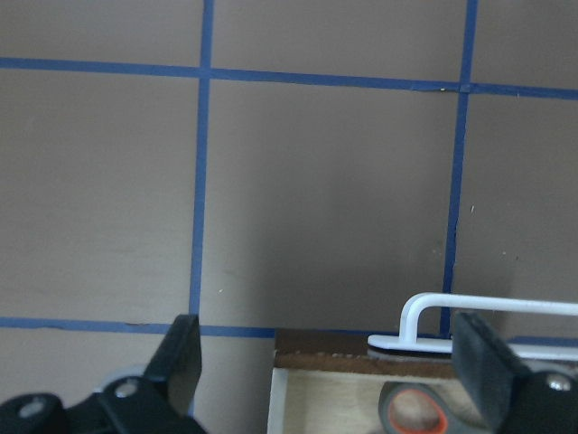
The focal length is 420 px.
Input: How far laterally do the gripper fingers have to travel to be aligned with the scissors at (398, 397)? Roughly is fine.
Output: Right: 6 centimeters
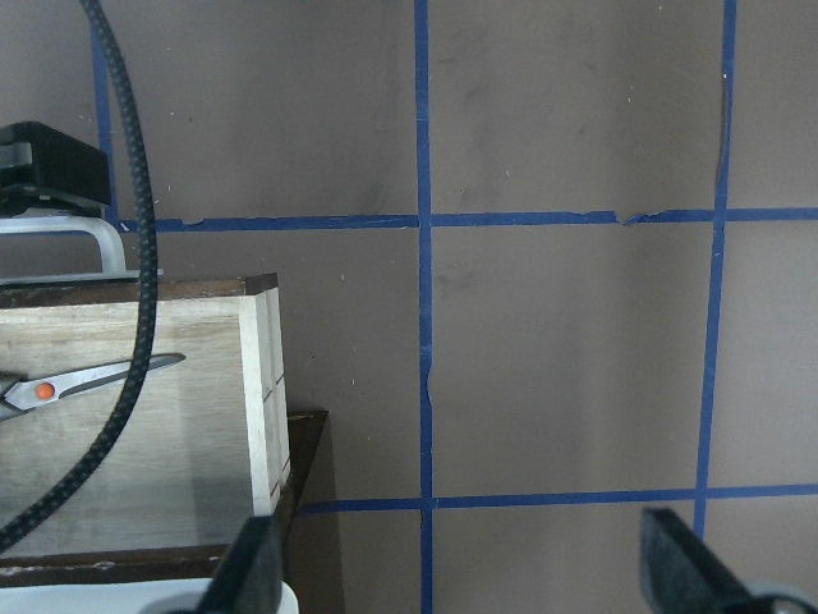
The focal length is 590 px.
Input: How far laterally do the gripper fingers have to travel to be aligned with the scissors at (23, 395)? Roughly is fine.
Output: Left: 25 centimeters
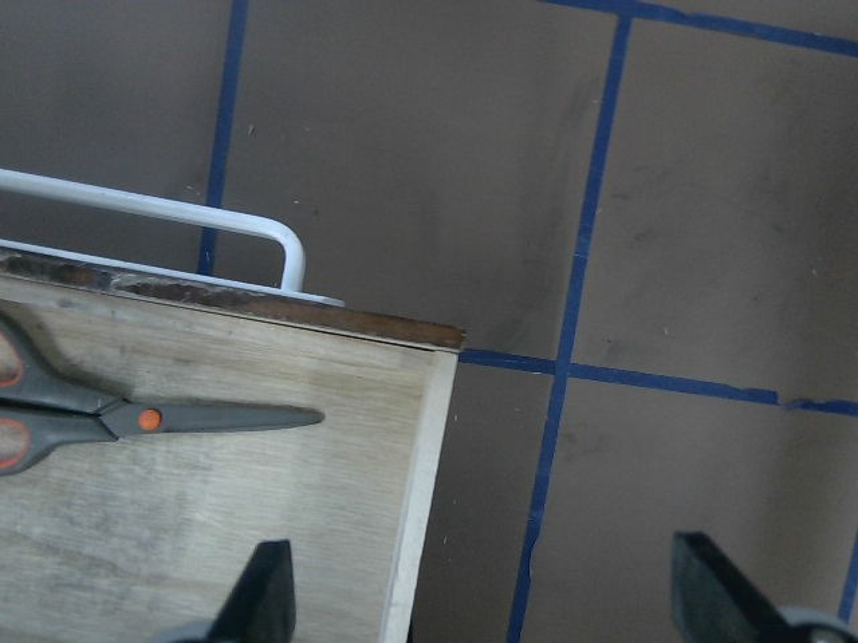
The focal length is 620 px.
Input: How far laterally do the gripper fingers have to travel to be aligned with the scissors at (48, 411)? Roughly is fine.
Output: Left: 19 centimeters
